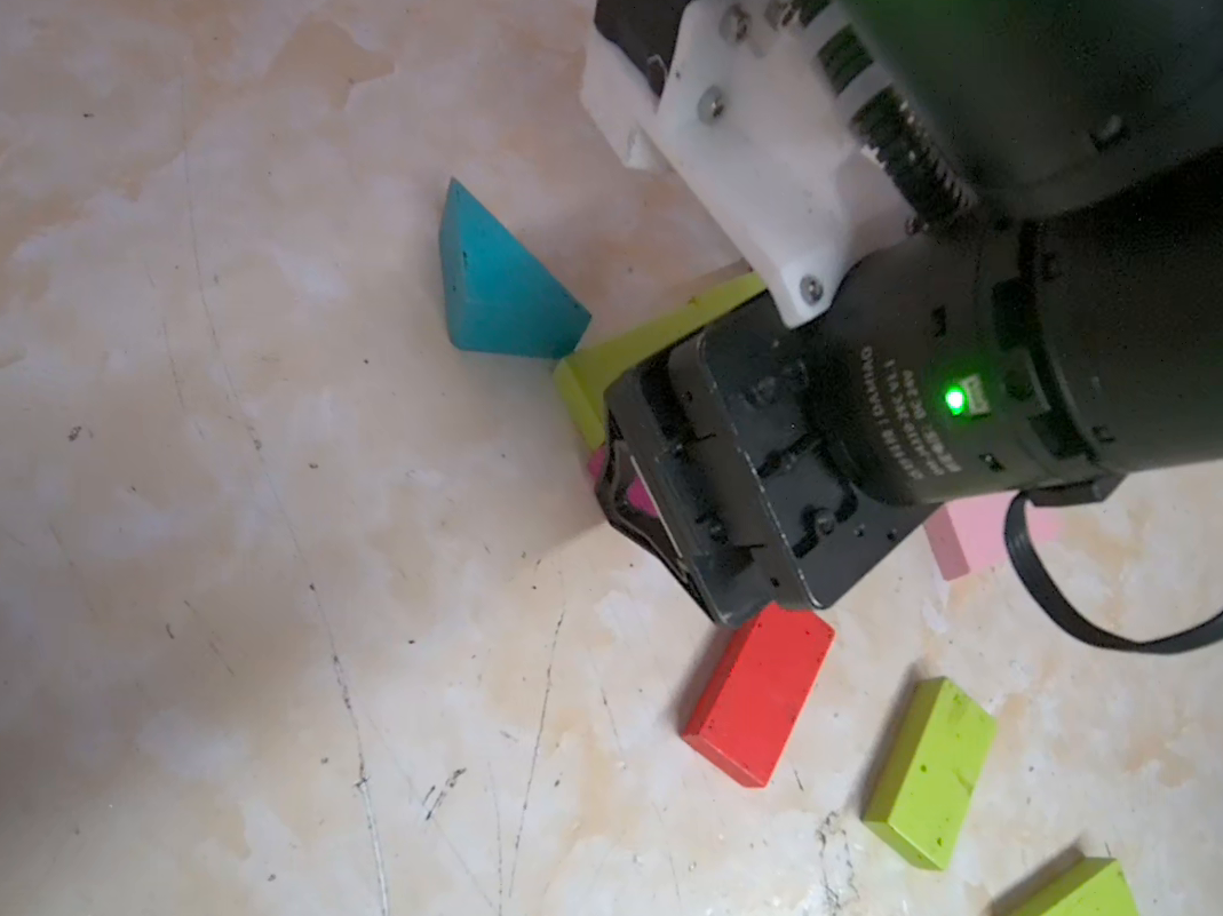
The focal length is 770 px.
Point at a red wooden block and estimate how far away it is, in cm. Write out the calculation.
Position in the image: (755, 694)
Edge pixels: (715, 669), (801, 709)
Apparent size = √((801 − 715)² + (709 − 669)²) = 95 px
Actual size ≈ 3.3 cm
Depth = focal length × actual size ÷ apparent size = 770 × 3.3 ÷ 95 = 26.7 cm
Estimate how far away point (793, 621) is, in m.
0.270
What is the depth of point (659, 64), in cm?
17.4
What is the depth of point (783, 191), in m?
0.175
